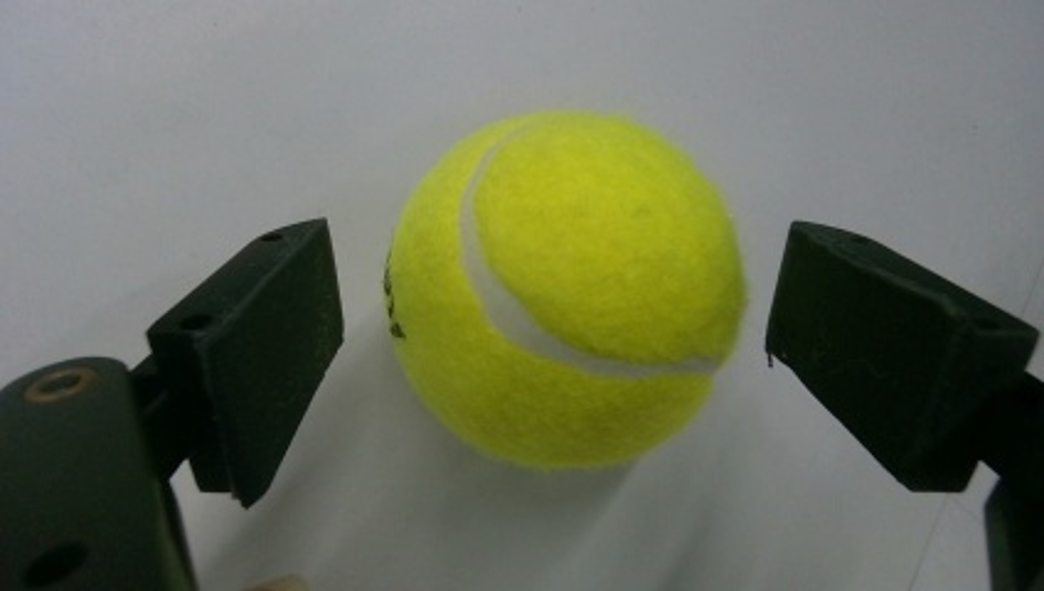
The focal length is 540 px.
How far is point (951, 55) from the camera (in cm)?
21.5
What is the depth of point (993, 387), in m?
0.066
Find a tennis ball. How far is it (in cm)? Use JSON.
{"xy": [562, 274], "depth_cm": 7.3}
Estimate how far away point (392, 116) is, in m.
0.146
